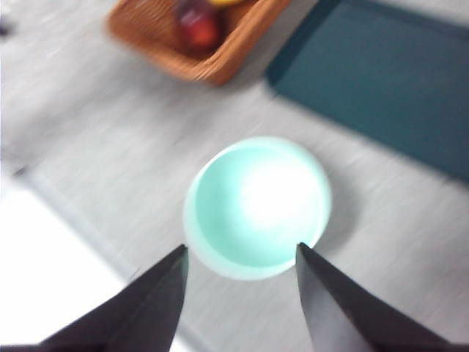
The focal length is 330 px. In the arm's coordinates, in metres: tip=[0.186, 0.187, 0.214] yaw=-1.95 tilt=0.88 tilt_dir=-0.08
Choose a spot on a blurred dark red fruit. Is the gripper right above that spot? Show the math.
Blurred dark red fruit: pixel (199, 30)
Spot straight below the gripper: (314, 302)
Gap right in the picture ≈ -0.093 m
Gap up in the picture ≈ 0.287 m
Picture right, in the arm's axes = (cos(yaw), sin(yaw)) = (cos(-1.95), sin(-1.95)) = (-0.370, -0.929)
Picture up, in the arm's axes = (-sin(yaw), cos(yaw)) = (0.929, -0.370)
Move = gap right × picture right + gap up × picture up = -0.093 × (-0.370, -0.929) + 0.287 × (0.929, -0.370) = (0.301, -0.020) m
Goal = tip + move = (0.186, 0.187) + (0.301, -0.020) = (0.487, 0.167) m
Distance to move = √(0.301² + (-0.020)²) = 0.302 m
Lined up (within 0.02 m)? 0.302 ≥ 0.02, so no
